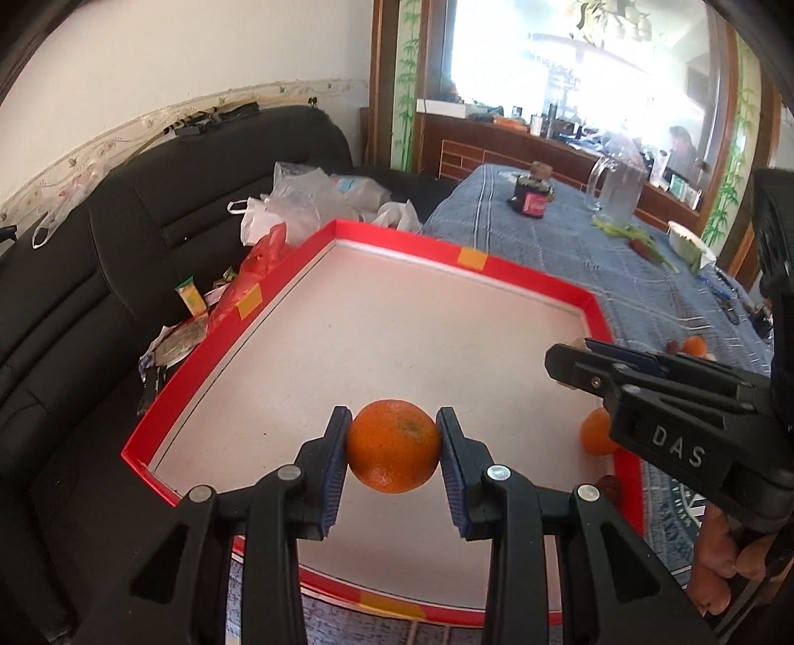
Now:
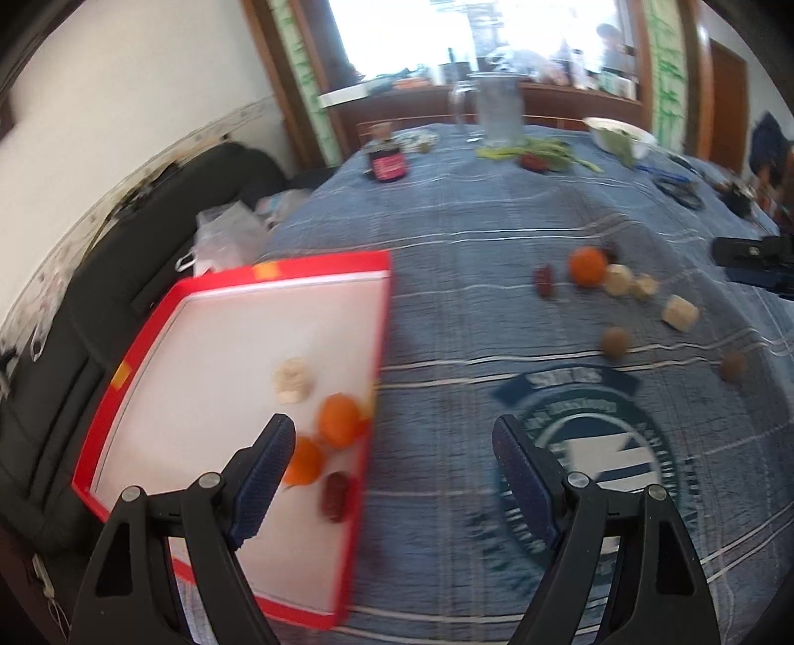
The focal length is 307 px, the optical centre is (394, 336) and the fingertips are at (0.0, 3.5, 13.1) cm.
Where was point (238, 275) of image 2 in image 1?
[427, 246]
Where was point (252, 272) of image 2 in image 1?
[455, 252]
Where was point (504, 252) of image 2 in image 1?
[642, 320]
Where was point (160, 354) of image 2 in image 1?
[296, 295]
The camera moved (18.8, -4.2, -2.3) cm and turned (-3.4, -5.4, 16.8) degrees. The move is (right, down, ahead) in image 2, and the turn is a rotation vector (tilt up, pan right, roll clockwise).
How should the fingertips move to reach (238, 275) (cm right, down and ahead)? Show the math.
In image 1: (427, 246)
Lens distortion: too large to triangulate
Depth ≈ 27.9 cm
Right of the camera ≈ -15.8 cm
Down from the camera ≈ -6.2 cm
Offset = (right, down, depth) - fingertips = (-15.8, -6.2, 27.9) - (0.0, 3.5, 13.1) = (-15.8, -9.7, 14.8) cm
Between the fingers? no
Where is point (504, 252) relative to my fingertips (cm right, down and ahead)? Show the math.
In image 1: (642, 320)
Lens distortion: too large to triangulate
Depth ≈ 25.7 cm
Right of the camera ≈ 10.0 cm
Down from the camera ≈ -7.6 cm
Offset = (right, down, depth) - fingertips = (10.0, -7.6, 25.7) - (0.0, 3.5, 13.1) = (10.0, -11.1, 12.6) cm
Between the fingers? no
